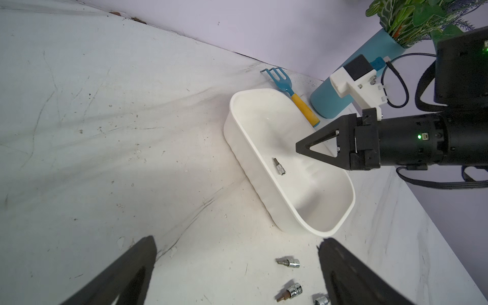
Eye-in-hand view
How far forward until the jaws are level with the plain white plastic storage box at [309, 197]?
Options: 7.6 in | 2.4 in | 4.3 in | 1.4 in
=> 7.6 in
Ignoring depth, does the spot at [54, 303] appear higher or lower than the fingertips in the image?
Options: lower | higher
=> lower
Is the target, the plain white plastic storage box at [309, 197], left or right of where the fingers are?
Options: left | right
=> right
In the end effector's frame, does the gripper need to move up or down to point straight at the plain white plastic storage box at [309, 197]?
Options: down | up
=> down
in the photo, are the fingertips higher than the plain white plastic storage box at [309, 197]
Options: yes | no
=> no
